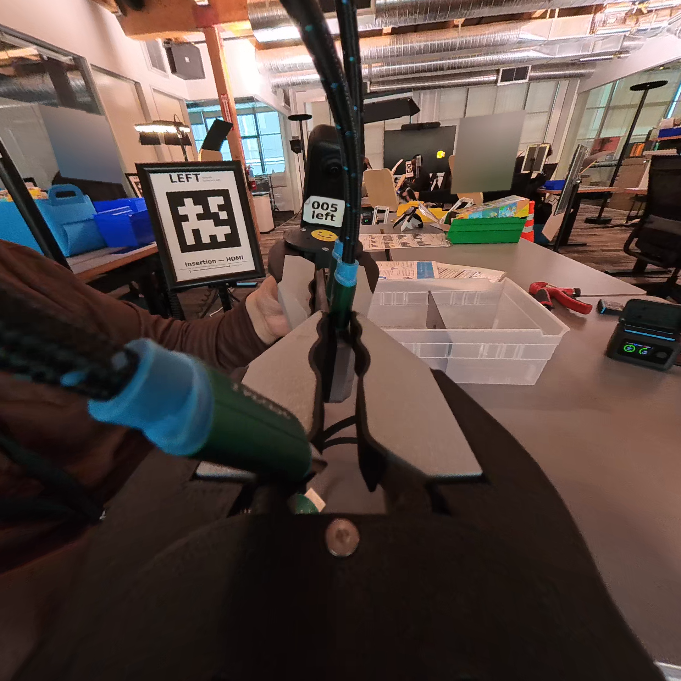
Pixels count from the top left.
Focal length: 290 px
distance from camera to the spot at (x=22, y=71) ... 307 centimeters
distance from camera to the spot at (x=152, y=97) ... 448 centimeters
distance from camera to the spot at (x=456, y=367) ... 43 centimeters
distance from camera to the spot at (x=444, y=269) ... 93 centimeters
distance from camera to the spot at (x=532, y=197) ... 378 centimeters
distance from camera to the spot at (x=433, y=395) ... 8 centimeters
